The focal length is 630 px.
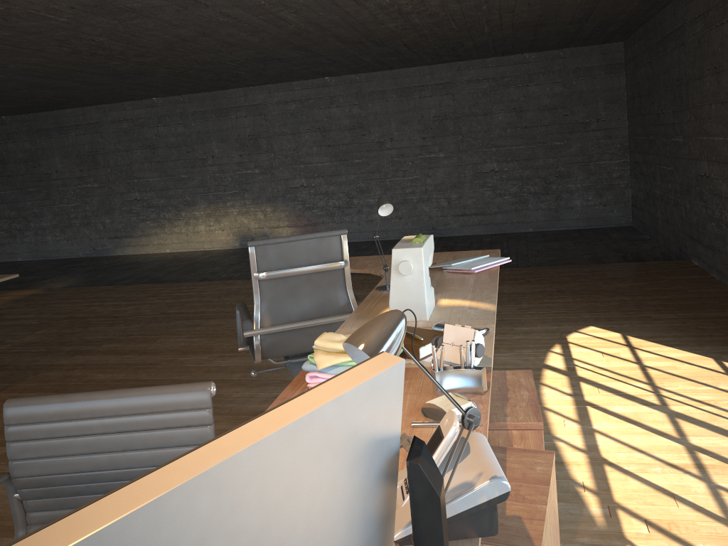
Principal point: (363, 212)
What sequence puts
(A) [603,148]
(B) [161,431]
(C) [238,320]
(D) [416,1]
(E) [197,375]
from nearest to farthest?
(B) [161,431], (C) [238,320], (E) [197,375], (D) [416,1], (A) [603,148]

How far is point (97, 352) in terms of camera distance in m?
4.79

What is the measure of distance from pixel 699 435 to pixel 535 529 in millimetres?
1854

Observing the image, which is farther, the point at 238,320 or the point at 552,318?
the point at 552,318

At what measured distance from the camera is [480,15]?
5.94 m

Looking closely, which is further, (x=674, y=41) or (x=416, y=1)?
(x=674, y=41)

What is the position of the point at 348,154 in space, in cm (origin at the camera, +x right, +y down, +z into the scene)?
(-25, -90, 981)

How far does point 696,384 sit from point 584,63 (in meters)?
6.55

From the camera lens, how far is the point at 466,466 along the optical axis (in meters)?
1.04

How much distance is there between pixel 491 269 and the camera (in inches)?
118

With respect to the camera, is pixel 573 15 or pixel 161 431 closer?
pixel 161 431

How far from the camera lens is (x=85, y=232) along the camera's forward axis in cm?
1104

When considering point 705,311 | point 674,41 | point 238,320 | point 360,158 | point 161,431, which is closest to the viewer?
point 161,431

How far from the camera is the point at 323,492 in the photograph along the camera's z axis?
0.61m

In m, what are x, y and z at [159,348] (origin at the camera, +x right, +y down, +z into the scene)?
(-1.56, 1.03, 4.78)

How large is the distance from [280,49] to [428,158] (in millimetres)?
3455

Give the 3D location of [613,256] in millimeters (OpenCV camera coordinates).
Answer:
(2791, 494, 7008)

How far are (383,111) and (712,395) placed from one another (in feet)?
23.3

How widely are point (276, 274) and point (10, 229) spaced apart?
10.6 meters

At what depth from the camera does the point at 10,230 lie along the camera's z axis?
11382mm

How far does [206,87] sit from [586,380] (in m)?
7.65

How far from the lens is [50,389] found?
406 cm

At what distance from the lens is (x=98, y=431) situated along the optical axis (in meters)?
1.43
